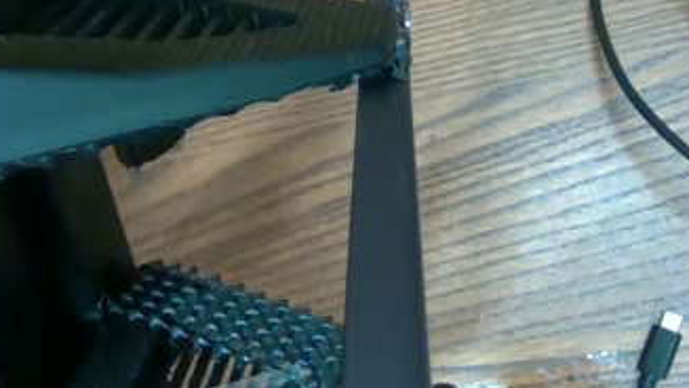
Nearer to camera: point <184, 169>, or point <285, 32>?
Point <285, 32> is the nearer one.
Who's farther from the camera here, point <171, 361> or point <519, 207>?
It's point <519, 207>.
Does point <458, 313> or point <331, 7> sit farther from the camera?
I'd go with point <458, 313>.
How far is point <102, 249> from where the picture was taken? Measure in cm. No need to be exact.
I'd estimate 17cm.
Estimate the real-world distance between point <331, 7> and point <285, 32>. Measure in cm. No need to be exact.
Straight line: 1cm.
